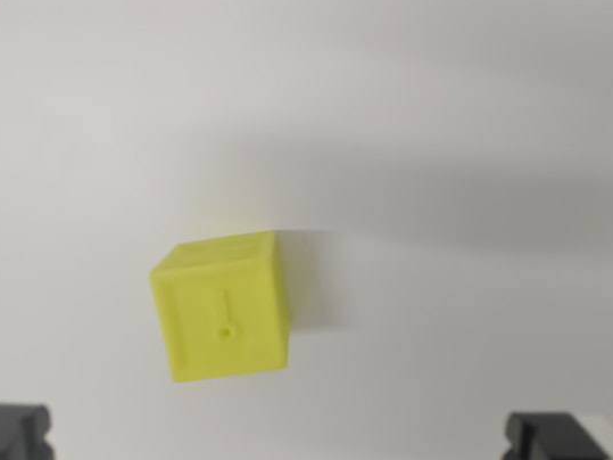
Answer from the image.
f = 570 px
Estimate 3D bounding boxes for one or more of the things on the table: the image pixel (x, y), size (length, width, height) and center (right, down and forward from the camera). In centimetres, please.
yellow cube: [221, 302], [5.7, 5.6, 5.0], [-3.8, 3.4, 27.9] cm

